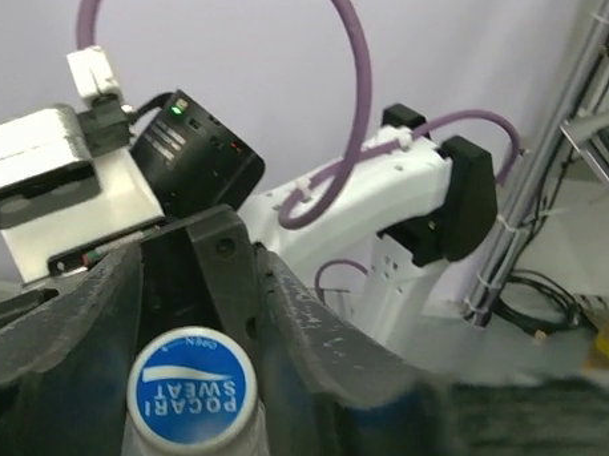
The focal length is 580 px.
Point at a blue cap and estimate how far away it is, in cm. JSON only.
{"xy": [192, 388], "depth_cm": 12.5}
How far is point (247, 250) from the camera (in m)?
0.22
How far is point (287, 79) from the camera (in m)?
0.76
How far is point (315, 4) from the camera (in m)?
0.71
